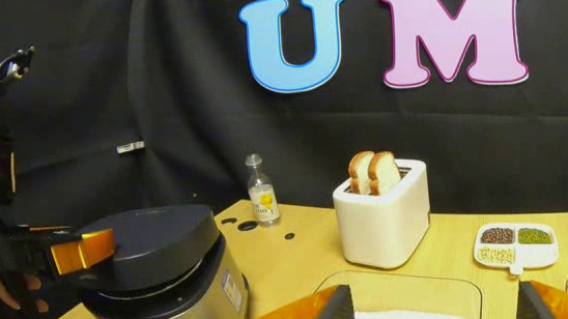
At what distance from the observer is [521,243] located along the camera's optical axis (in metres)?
0.493

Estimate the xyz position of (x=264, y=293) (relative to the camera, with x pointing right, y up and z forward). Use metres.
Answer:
(-0.059, -0.278, 0.586)

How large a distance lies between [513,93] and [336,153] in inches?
20.05

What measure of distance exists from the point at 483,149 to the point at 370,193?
1.261 ft

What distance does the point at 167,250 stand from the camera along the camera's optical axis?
1.170ft

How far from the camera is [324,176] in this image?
95.7cm

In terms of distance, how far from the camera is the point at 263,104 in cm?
99.6

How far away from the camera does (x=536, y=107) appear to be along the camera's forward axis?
24.70 inches

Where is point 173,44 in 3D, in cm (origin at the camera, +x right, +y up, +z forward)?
(-45.5, 44.9, 113.4)

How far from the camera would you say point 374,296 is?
43.9 cm

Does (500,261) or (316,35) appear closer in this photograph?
(500,261)

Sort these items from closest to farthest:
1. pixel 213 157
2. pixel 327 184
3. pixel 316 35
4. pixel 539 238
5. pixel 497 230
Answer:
1. pixel 539 238
2. pixel 497 230
3. pixel 316 35
4. pixel 327 184
5. pixel 213 157

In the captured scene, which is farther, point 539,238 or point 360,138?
point 360,138

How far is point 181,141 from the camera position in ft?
4.064

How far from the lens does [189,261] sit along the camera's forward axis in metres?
0.380

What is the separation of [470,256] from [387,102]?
0.479 metres

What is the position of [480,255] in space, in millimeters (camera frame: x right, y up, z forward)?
(341, -210, 508)

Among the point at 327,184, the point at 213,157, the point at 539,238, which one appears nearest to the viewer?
the point at 539,238

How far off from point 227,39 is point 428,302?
98.6 centimetres

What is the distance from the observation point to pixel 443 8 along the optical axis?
66.8 cm

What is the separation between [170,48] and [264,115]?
0.522 m

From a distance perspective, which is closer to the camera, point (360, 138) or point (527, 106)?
point (527, 106)

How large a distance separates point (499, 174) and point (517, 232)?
247mm
